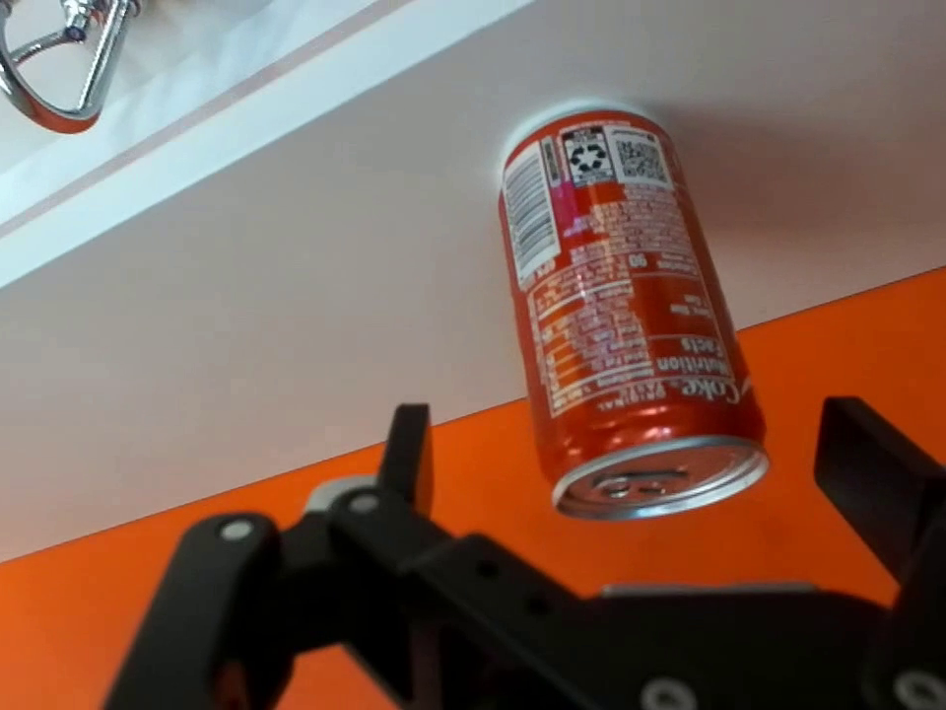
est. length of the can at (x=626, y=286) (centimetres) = 11.3
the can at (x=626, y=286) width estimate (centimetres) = 5.2
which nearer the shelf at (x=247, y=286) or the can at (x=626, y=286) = can
